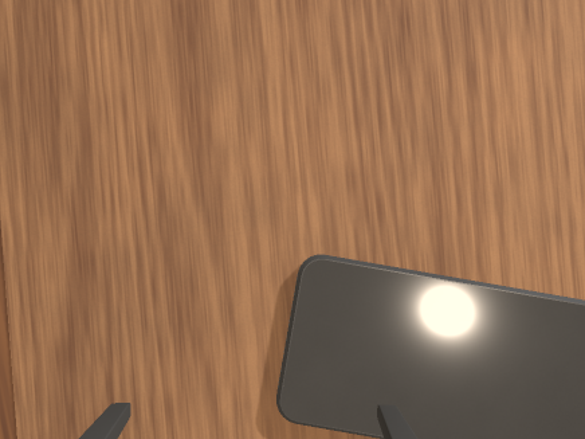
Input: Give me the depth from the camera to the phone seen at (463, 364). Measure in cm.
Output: around 20.1 cm
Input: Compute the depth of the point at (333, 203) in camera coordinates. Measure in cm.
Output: around 21.1 cm
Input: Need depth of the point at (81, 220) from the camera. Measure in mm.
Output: around 210 mm
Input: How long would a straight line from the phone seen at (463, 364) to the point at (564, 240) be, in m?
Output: around 0.069 m
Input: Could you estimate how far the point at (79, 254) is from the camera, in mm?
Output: around 209 mm
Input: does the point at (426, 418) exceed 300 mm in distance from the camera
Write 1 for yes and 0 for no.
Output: 0
